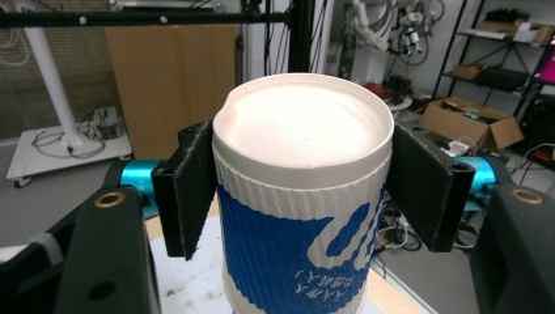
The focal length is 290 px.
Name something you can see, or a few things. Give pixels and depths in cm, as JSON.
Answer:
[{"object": "blue cup", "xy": [303, 216], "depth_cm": 8.1}]

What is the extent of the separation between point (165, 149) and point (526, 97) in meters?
2.800

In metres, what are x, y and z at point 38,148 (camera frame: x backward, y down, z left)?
(-1.976, -0.056, 1.673)

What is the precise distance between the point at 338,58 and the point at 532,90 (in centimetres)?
165.6

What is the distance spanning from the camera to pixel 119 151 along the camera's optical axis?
6.522 ft

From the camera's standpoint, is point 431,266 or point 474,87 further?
point 474,87

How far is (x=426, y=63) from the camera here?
9.780 feet

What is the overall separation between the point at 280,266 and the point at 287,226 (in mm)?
16

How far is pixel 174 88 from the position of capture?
6.043ft

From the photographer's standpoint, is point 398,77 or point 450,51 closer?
point 450,51

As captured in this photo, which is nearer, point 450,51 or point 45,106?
point 45,106

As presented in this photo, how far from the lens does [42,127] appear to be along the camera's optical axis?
2.262 metres

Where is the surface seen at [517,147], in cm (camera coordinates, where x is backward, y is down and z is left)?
(-236.7, -7.8, -201.4)

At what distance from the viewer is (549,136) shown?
2.186m

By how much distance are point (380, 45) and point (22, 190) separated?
114.74 inches

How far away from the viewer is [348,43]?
2986 millimetres

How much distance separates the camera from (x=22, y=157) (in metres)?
1.871

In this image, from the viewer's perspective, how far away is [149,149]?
6.437 feet
